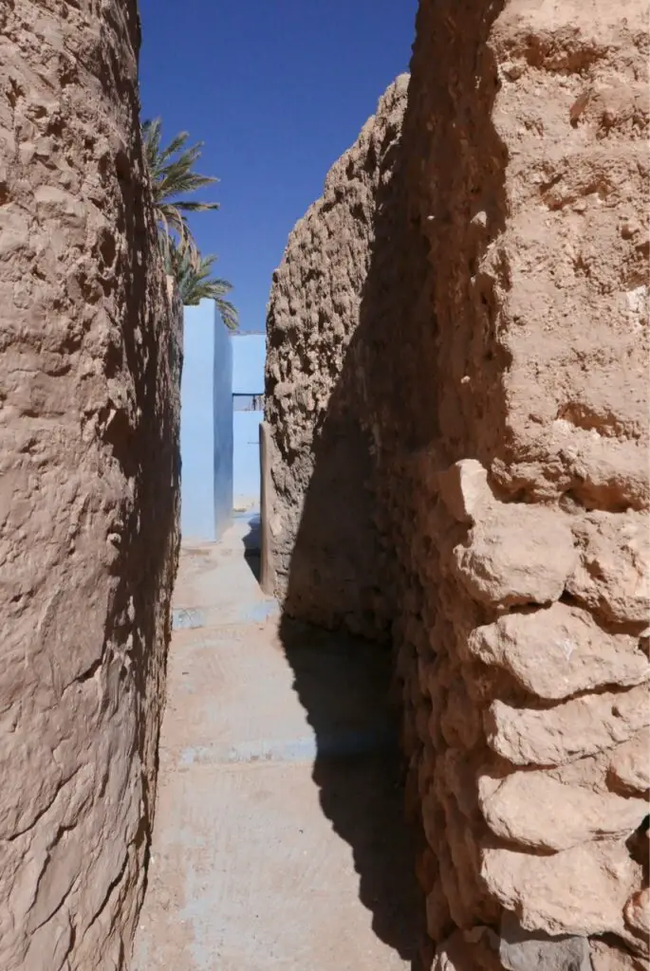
Length of the protruding stone near column 554, row 811 (longest side)?
Answer: 0.36 m.
Depth of the protruding stone near column 554, row 811 from the viewer?
Answer: 1.64 m.
